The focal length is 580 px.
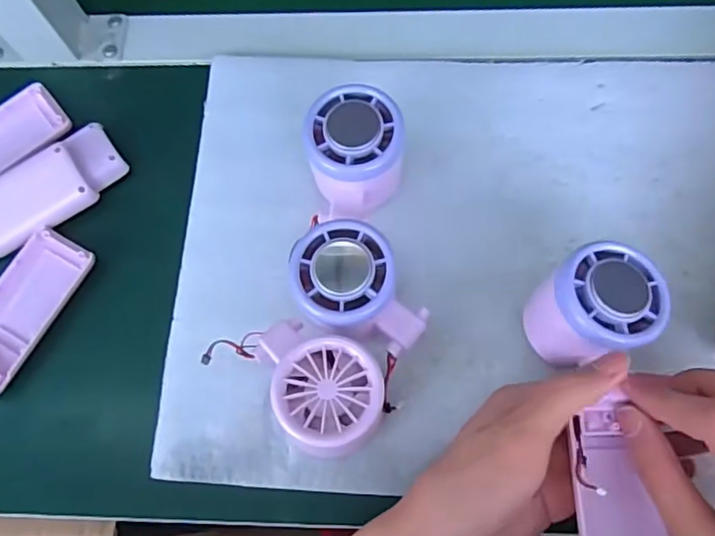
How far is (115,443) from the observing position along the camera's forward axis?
1.411ft

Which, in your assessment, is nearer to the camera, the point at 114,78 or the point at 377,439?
the point at 377,439

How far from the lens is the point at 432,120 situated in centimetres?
37.4

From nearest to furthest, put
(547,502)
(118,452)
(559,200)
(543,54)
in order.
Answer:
(547,502) → (559,200) → (543,54) → (118,452)

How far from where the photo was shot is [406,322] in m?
0.31

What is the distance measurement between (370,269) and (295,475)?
12.3cm

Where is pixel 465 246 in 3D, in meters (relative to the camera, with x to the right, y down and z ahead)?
(0.065, -0.013, 0.353)

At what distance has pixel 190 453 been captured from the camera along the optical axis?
1.070 ft

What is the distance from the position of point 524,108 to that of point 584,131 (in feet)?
0.13

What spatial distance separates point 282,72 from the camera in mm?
397

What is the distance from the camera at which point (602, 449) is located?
0.28 meters

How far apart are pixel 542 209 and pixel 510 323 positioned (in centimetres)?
7.4

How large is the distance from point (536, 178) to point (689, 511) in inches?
7.88

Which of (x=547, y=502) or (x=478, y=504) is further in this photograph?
(x=547, y=502)

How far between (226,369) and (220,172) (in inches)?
4.94

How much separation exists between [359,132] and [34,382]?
0.25 metres

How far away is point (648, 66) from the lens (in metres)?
0.39

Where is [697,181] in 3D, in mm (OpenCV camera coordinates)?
(208, -53, 360)

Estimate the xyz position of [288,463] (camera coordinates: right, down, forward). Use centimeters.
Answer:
(-3.8, 10.9, 32.2)

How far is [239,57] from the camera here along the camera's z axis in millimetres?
403

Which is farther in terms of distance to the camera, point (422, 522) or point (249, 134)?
point (249, 134)

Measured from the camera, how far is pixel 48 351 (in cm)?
36.0

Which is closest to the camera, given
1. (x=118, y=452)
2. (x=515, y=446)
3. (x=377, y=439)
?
(x=515, y=446)
